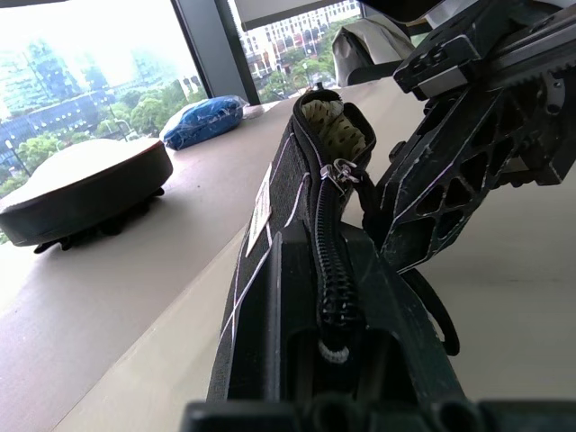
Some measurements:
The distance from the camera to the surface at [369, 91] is fifty-nine centimetres.
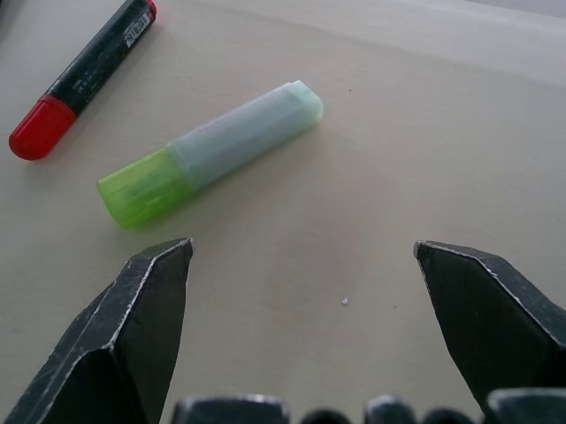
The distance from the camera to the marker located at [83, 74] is eighteen centimetres.
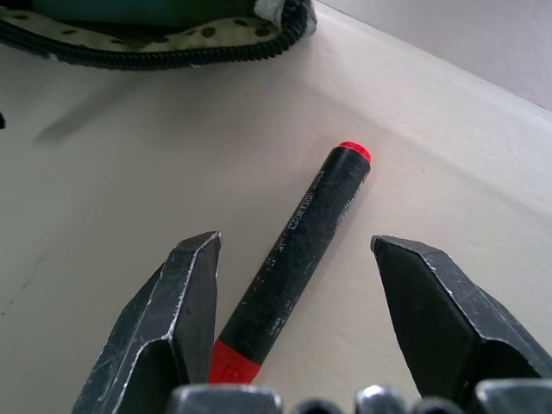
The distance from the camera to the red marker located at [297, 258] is thirteen centimetres.
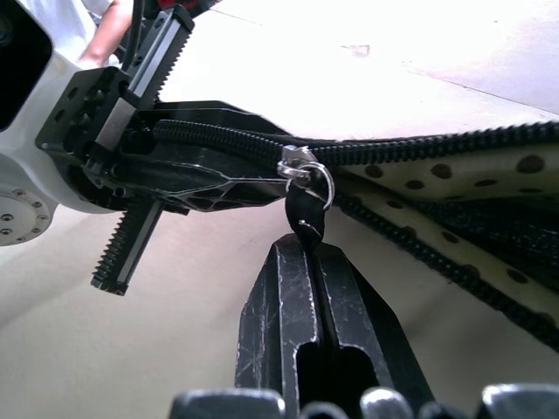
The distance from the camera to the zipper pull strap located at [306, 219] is eight centimetres.
